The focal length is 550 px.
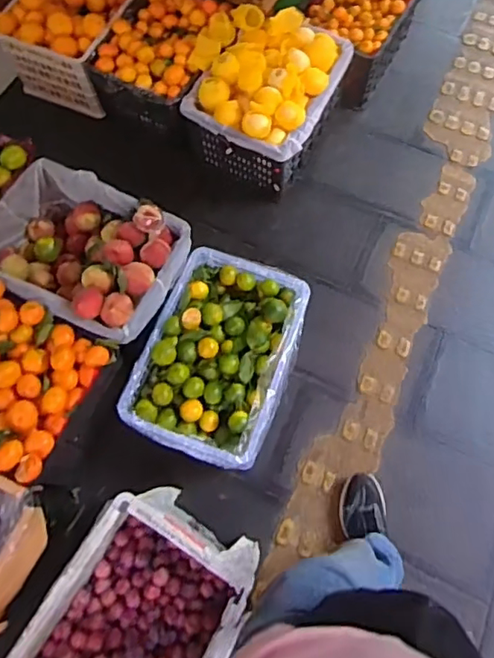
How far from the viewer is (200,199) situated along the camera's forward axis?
1788mm

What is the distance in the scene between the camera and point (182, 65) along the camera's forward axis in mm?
1565

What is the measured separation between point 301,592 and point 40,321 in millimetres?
877

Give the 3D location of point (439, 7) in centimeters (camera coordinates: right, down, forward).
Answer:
(76.3, -127.8, 193.4)

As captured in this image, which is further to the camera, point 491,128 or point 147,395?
point 491,128

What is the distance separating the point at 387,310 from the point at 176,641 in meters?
0.93

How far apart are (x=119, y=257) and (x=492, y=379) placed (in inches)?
43.23

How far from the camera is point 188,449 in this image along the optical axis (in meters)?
1.35

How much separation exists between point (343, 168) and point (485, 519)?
3.597ft

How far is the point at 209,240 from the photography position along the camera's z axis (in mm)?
1551

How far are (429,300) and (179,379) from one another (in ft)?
2.58

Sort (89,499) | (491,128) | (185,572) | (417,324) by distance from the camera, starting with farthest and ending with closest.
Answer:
(491,128)
(417,324)
(89,499)
(185,572)

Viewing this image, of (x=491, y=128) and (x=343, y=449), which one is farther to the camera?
(x=491, y=128)

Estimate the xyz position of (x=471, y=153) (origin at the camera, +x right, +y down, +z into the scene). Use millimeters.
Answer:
(781, -610, 1785)

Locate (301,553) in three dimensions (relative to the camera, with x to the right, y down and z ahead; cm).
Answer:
(13.7, 51.4, 145.5)

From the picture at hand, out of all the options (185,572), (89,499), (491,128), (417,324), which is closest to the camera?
(185,572)

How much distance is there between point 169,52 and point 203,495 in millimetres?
1244

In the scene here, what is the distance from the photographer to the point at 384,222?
1.71 m

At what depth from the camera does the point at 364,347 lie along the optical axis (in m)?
1.58

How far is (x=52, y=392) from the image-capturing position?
4.366 ft

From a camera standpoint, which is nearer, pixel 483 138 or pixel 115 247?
pixel 115 247

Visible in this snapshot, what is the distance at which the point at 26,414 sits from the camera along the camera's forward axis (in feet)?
4.31

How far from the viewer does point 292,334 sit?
1391 mm
